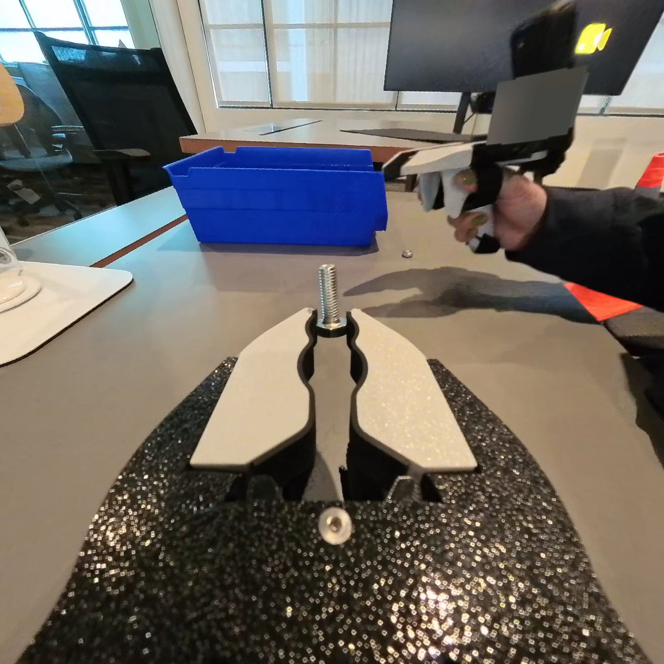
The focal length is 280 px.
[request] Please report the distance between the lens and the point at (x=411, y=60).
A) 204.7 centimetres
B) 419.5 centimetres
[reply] A
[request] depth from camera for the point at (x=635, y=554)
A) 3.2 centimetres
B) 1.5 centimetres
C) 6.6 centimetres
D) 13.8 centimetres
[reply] D
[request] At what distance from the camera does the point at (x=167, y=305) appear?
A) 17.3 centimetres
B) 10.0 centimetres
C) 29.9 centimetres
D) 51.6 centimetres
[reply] C
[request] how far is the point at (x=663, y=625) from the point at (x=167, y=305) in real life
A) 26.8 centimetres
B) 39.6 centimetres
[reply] B
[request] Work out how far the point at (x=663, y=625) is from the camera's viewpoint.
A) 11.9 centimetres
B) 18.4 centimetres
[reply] A
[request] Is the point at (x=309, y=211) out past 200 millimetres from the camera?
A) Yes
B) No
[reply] A
